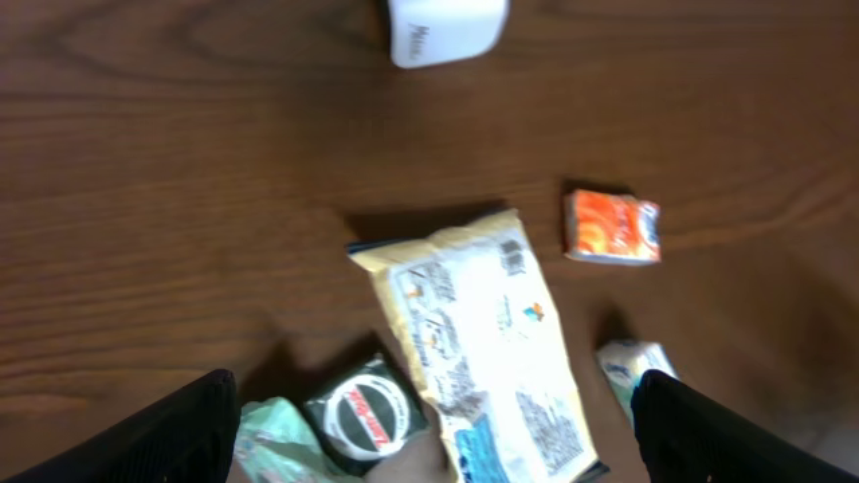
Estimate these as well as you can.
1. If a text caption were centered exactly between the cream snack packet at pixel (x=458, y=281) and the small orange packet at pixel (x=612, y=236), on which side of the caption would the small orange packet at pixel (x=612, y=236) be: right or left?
Right.
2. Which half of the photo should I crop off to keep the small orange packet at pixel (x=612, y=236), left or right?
Left.
